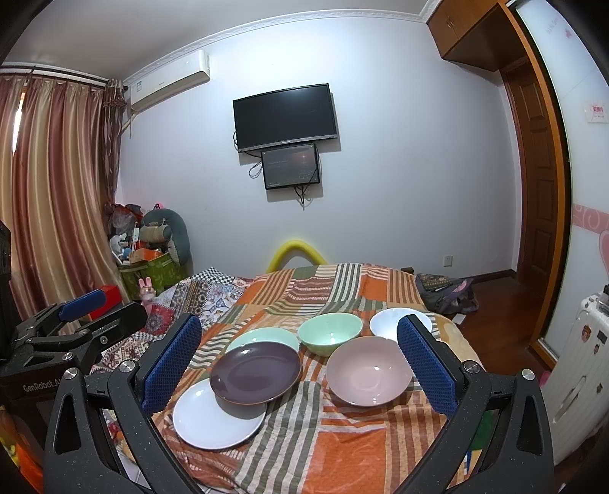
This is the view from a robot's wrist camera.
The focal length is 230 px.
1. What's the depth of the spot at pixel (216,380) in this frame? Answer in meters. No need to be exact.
0.4 metres or so.
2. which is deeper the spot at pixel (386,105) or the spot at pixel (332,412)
The spot at pixel (386,105) is further away.
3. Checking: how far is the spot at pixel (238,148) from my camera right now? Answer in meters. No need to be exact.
The camera is 1.6 metres from the spot at pixel (238,148).
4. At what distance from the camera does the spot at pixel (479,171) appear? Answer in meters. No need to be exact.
I'd say 1.4 metres.
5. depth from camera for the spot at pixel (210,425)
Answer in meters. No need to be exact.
I'd say 0.3 metres.
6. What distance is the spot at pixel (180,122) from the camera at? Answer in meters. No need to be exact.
Approximately 1.6 metres.
